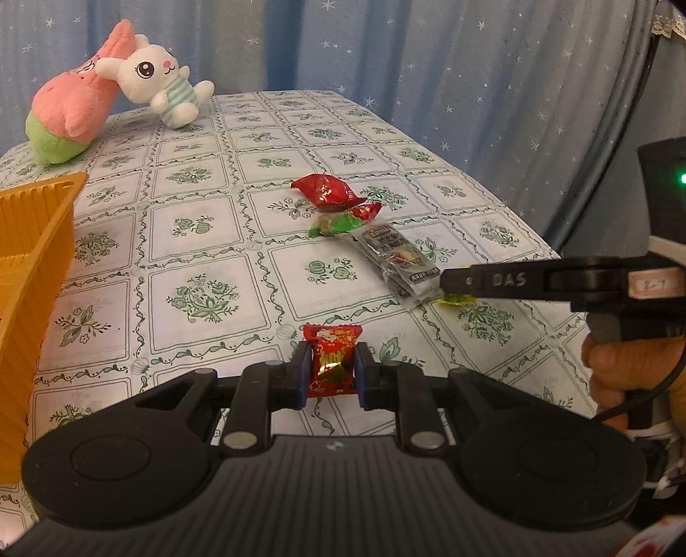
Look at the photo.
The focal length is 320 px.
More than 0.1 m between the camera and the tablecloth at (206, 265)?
yes

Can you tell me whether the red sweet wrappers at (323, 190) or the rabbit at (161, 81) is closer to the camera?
the red sweet wrappers

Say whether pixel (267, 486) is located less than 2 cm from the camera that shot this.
no

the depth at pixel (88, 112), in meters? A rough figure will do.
0.28 m

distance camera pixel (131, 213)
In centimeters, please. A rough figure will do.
27 cm

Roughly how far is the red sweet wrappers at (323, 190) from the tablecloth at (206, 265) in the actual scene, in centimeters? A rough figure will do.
13 cm

